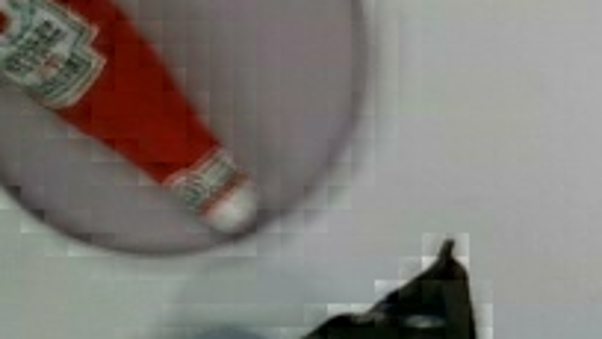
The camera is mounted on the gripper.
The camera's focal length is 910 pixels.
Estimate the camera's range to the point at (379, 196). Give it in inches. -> roughly 21.7 inches
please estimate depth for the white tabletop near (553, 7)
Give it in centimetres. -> roughly 53.0 centimetres
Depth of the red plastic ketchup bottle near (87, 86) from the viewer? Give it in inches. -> roughly 20.2 inches
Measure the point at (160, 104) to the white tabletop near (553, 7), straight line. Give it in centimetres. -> roughly 23.6 centimetres
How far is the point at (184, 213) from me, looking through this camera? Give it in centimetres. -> roughly 55.4 centimetres
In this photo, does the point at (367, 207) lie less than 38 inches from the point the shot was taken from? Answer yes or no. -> yes
